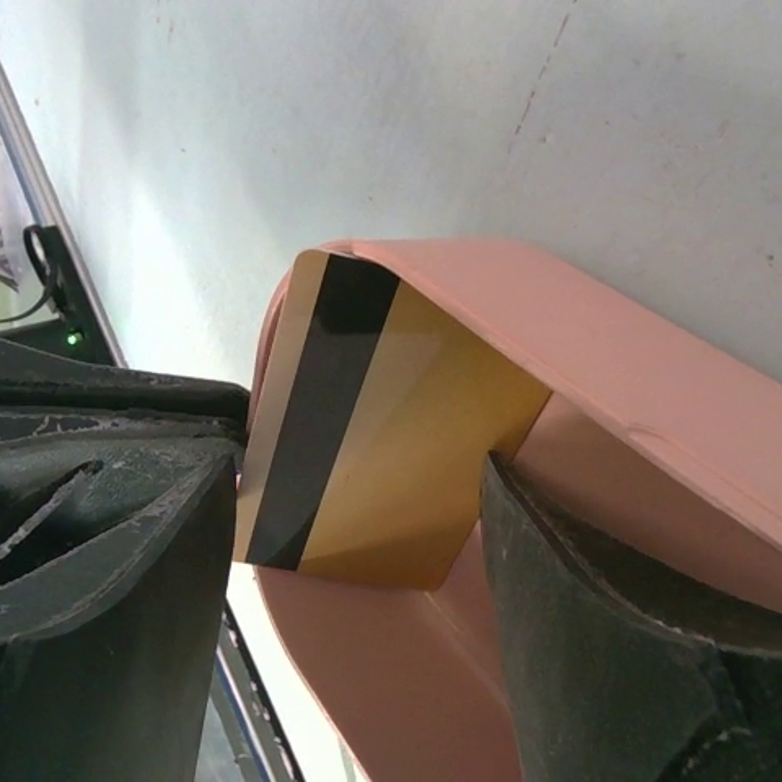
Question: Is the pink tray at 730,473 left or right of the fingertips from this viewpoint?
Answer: right

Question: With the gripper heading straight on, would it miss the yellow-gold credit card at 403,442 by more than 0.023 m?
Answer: no

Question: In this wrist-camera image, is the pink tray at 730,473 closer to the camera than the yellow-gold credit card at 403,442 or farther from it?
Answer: closer

